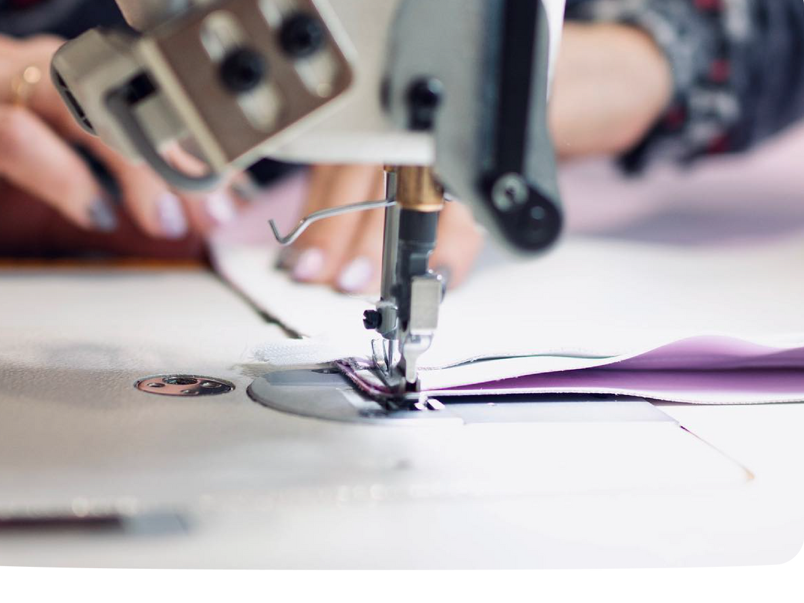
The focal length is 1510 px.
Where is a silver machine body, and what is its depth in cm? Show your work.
Pixel: (344, 101)
Edges: (64, 46), (553, 152)
Apparent size = √((553 - 64)² + (152 - 46)²) = 500 px
Real size ≈ 11.5 cm
Depth = focal length × real size / apparent size = 1510 × 11.5 / 500 = 34.7 cm
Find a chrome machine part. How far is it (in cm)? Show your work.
Pixel: (436, 404)
Edges: (247, 392), (670, 419)
Apparent size = √((670 - 247)² + (419 - 392)²) = 424 px
Real size ≈ 11.2 cm
Depth = focal length × real size / apparent size = 1510 × 11.2 / 424 = 39.9 cm
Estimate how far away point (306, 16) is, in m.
0.330
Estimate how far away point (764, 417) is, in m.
0.419
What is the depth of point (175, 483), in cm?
34.8
